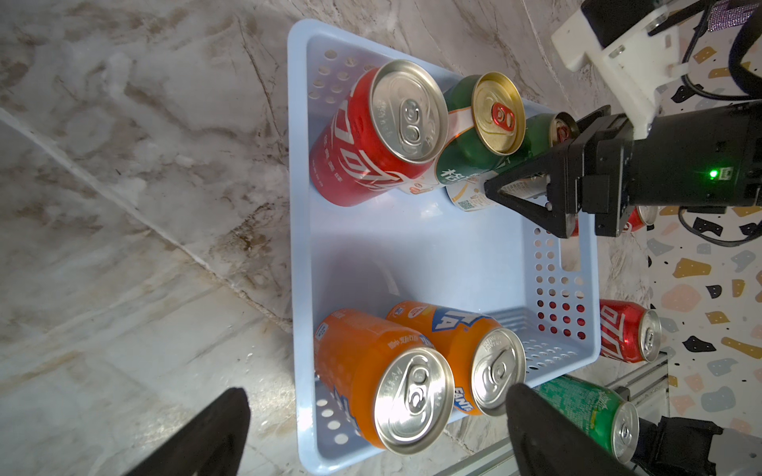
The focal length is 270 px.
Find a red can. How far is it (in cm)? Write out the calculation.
Position in the image: (382, 139)
Endpoints: (339, 107), (424, 171)
Span in pixels = sqrt((424 - 339)**2 + (171 - 107)**2) = 106 px
Physical span ~ 6.1 cm
Distance = focal length * physical span / span in pixels = 270 * 6.1 / 106 = 15.5 cm
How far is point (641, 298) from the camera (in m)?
0.549
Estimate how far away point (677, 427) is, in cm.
38.0
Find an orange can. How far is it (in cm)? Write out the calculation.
Position in the image: (385, 374)
Endpoints: (344, 412), (426, 338)
Span in pixels = sqrt((426 - 344)**2 + (412 - 338)**2) = 110 px
Physical span ~ 6.1 cm
Distance = focal length * physical span / span in pixels = 270 * 6.1 / 110 = 15.0 cm
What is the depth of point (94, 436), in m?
0.169
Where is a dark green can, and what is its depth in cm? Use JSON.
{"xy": [588, 404], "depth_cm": 27.1}
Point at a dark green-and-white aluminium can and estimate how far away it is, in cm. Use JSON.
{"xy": [485, 106], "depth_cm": 18.1}
